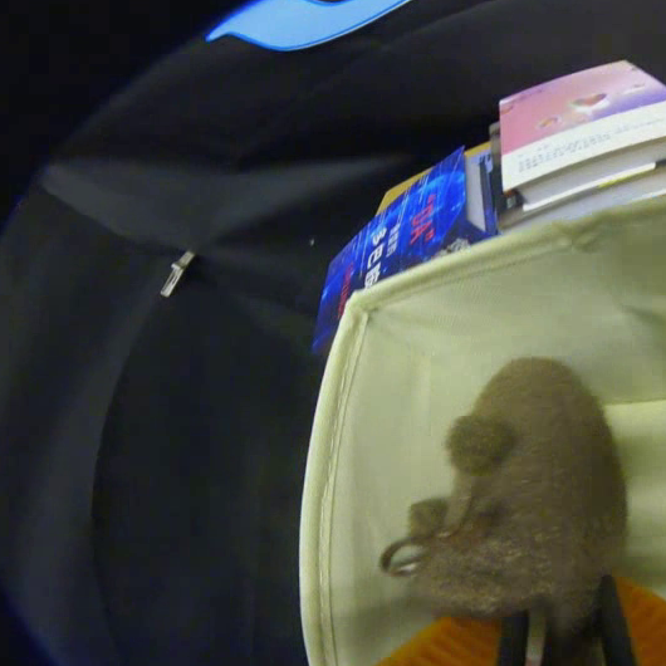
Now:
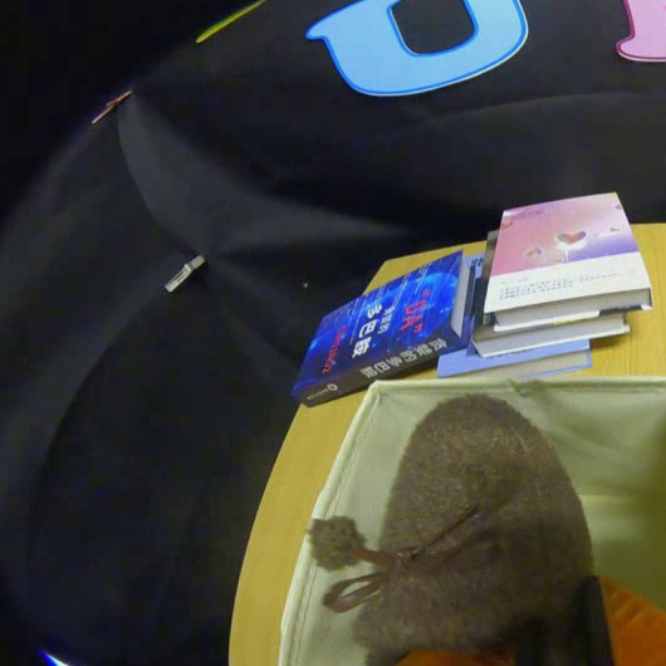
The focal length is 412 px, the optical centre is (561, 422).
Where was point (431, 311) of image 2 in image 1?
[441, 212]
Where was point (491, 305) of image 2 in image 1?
[511, 181]
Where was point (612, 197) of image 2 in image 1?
[623, 64]
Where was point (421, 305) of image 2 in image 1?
[429, 211]
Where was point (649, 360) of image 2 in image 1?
out of view
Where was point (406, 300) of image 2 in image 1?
[411, 213]
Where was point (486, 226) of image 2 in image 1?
[487, 124]
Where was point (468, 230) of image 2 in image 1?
[470, 138]
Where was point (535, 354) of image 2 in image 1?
hidden
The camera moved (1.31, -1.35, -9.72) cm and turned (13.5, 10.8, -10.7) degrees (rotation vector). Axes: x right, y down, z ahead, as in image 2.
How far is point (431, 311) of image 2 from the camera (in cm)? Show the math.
In image 1: (441, 212)
Lens distortion: too large to triangulate
Depth by eye ≈ 43.2 cm
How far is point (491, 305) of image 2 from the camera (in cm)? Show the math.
In image 1: (511, 181)
Lens distortion: too large to triangulate
Depth by eye ≈ 37.5 cm
